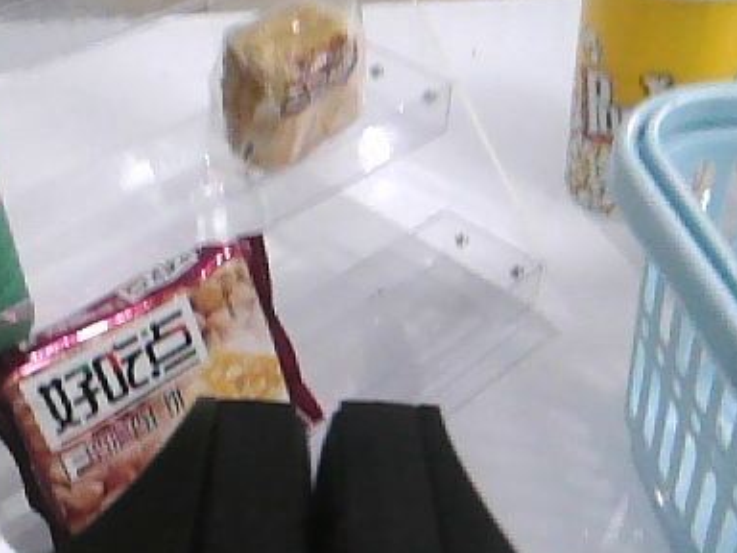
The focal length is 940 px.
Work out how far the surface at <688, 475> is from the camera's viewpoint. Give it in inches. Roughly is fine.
about 17in
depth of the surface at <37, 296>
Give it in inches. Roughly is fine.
about 16in
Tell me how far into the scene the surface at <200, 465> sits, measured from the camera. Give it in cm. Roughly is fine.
about 10cm
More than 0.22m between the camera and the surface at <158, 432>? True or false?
true
